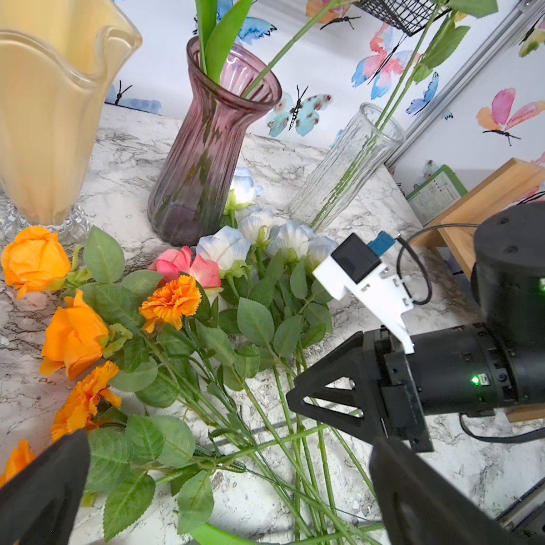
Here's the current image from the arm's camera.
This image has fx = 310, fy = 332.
The forward distance from the fingertips along the approach axis to the purple vase seen at (x=189, y=194) is 30.5 centimetres.
Relative to where the jaws point in the wrist view, the yellow vase seen at (x=29, y=61) is 11.3 centimetres up.
The axial distance from the jaws to the orange rose seen at (x=35, y=260) is 20.9 centimetres.
